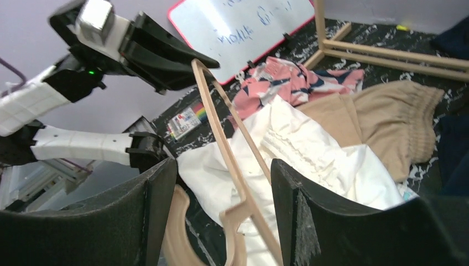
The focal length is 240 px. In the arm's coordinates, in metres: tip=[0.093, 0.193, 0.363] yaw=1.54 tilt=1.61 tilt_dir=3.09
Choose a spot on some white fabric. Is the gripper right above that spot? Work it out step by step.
White fabric: pixel (290, 138)
Going straight down, the gripper lands: below the image
Offset right in the image ≈ 0.023 m
Offset up in the image ≈ 0.230 m
Image right, in the arm's axes = (cos(yaw), sin(yaw)) = (cos(1.54), sin(1.54)) = (0.031, 1.000)
Image up, in the arm's axes = (-sin(yaw), cos(yaw)) = (-1.000, 0.031)
Move = offset right × image right + offset up × image up = 0.023 × (0.031, 1.000) + 0.230 × (-1.000, 0.031) = (-0.229, 0.030) m
Target = tip + move = (0.093, 0.193) + (-0.229, 0.030) = (-0.136, 0.223) m
Length of the move = √((-0.229)² + 0.030²) = 0.231 m
Lined up (within 0.02 m)? 0.231 ≥ 0.02, so no
